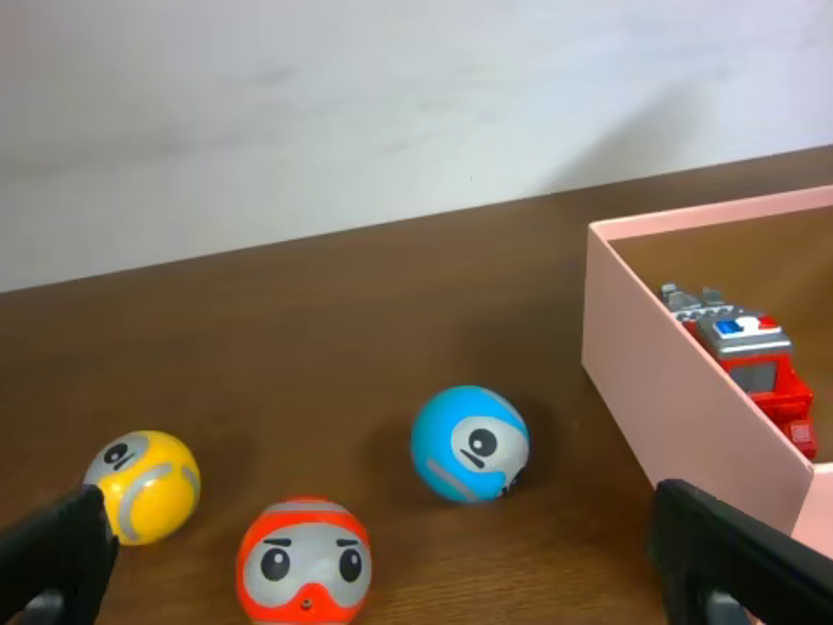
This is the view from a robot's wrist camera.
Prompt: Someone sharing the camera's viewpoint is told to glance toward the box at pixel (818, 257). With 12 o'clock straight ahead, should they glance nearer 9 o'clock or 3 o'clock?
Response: 3 o'clock

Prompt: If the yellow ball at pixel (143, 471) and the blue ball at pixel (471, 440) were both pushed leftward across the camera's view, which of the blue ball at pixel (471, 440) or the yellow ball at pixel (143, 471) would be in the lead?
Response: the yellow ball

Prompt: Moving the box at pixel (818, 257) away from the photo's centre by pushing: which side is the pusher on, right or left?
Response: left

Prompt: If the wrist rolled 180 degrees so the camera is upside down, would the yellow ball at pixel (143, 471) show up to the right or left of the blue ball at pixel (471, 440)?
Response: right

